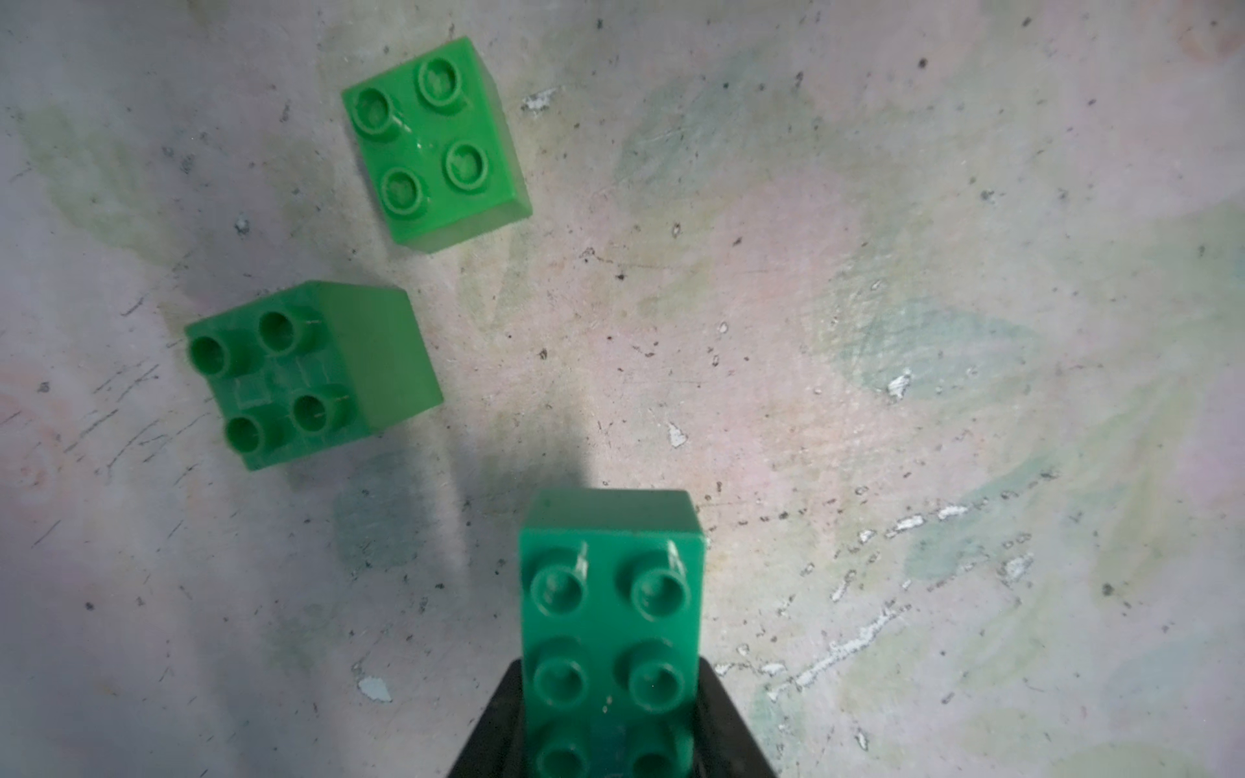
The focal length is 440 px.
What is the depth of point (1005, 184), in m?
0.11
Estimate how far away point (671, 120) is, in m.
0.11
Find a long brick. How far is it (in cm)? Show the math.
Location: (610, 626)
Edges: (521, 633), (699, 633)
Size in pixels = 699 - 521 = 178 px
Real size ≈ 3.0 cm
Distance from the camera = focal length * real size / size in pixels = 440 * 3.0 / 178 = 7.4 cm
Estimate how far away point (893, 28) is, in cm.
10.1
